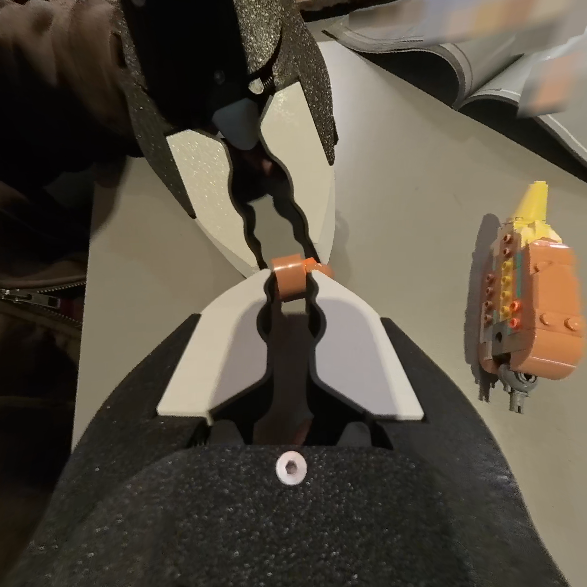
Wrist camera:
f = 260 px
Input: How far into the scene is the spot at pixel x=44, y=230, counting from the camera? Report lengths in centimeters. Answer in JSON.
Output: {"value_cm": 22.9}
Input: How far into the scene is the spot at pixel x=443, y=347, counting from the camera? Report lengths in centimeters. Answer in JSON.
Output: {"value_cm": 15.0}
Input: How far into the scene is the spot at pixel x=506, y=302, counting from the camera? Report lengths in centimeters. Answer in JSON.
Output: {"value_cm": 12.6}
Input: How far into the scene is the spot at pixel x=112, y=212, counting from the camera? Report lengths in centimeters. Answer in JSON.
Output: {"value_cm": 23.3}
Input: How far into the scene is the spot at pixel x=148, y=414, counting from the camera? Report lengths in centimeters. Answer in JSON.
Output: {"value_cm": 6.3}
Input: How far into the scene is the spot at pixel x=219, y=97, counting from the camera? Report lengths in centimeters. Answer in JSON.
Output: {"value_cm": 12.5}
